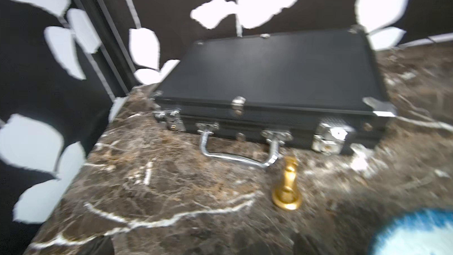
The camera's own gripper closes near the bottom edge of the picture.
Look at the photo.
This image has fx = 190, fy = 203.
(1) Teleop check — nudging the hand 0.4 in forward, would it still be short of the blue-white floral bowl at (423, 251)? Reply YES or NO.
Solution: YES
(2) Which direction and how far sideways to align the fingertips with the blue-white floral bowl? No need to be exact.
Solution: Right by 6 in
